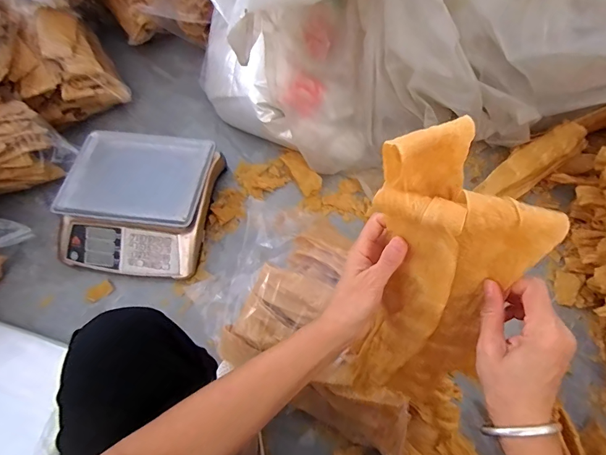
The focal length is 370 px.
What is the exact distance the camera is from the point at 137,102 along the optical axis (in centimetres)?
113.2

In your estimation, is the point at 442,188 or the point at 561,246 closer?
the point at 442,188

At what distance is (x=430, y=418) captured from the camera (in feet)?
1.916

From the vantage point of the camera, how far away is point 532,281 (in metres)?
0.285

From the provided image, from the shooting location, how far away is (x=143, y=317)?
0.438m

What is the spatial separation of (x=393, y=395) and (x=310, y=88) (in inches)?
26.51

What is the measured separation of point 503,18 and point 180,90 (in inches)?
34.40

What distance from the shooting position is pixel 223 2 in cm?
74.3

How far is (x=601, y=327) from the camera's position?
71.5cm

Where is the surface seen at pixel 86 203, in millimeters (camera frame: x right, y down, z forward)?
(-507, -56, 914)

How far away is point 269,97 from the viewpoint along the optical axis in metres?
0.835

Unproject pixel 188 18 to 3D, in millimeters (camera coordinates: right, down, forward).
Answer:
(-329, -609, 1105)

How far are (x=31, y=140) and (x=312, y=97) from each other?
2.304 ft

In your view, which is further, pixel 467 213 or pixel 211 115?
pixel 211 115

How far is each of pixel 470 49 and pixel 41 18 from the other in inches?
42.28

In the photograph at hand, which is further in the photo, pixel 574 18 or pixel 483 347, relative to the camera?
pixel 574 18

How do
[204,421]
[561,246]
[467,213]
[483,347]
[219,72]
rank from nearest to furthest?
1. [467,213]
2. [483,347]
3. [204,421]
4. [561,246]
5. [219,72]

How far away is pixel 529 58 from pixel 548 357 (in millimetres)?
694

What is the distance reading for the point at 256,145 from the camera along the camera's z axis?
1.074 metres

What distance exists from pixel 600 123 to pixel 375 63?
55.1 centimetres

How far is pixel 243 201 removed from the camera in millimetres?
966

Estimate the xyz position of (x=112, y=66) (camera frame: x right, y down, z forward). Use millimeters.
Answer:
(-526, -447, 1071)

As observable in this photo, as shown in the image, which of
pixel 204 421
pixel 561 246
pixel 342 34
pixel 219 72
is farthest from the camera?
pixel 219 72
